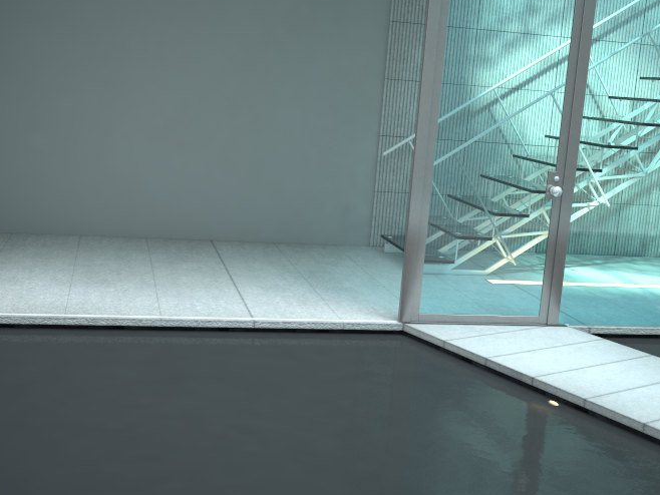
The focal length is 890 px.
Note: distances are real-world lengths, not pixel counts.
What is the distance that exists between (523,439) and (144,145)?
11.8 feet

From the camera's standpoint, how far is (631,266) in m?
4.75

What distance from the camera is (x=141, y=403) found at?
130 inches

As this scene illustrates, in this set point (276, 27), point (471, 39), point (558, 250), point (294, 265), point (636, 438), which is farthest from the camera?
point (276, 27)

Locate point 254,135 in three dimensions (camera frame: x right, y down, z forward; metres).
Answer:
(-0.53, -0.78, 6.14)

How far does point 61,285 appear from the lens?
15.3 ft

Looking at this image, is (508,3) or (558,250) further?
(558,250)

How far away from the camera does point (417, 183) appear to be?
14.4 ft

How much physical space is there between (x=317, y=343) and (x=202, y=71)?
2.51 m

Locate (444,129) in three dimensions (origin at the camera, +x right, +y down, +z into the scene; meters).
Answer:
(0.56, -0.58, 4.36)

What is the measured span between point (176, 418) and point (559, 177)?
2.39 m

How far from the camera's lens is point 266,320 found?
14.2ft

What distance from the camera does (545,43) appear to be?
4398 mm

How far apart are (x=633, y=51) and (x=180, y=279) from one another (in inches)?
106

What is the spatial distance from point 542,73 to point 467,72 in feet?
1.28

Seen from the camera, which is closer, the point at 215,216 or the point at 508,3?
the point at 508,3

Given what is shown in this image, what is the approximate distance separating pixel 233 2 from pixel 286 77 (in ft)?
2.05

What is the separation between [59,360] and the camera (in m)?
3.69

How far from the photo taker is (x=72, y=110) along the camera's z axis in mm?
5814

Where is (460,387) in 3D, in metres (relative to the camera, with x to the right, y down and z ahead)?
(0.55, 0.59, 3.81)

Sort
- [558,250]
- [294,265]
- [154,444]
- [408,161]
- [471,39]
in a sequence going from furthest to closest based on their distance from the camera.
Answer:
[408,161]
[294,265]
[558,250]
[471,39]
[154,444]

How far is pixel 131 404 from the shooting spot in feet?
10.8

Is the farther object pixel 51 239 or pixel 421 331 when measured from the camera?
pixel 51 239
